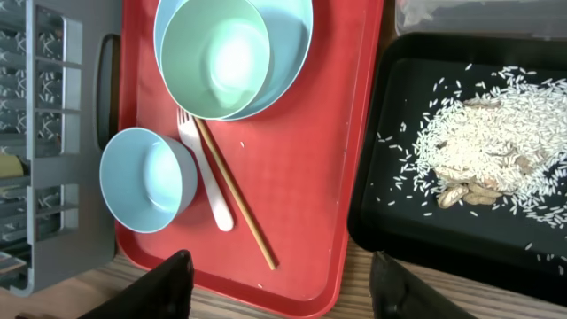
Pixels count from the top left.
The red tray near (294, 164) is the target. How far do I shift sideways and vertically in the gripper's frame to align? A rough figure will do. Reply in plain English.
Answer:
To center the red tray near (294, 164) on the tool axis, the gripper moves 0.01 m right and 0.06 m down.
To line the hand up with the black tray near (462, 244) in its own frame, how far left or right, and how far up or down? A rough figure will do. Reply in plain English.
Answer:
The gripper should go 0.16 m right and 0.10 m down.
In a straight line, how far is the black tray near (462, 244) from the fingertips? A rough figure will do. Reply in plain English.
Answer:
My estimate: 0.23 m.
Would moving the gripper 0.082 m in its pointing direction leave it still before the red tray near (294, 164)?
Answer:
Yes
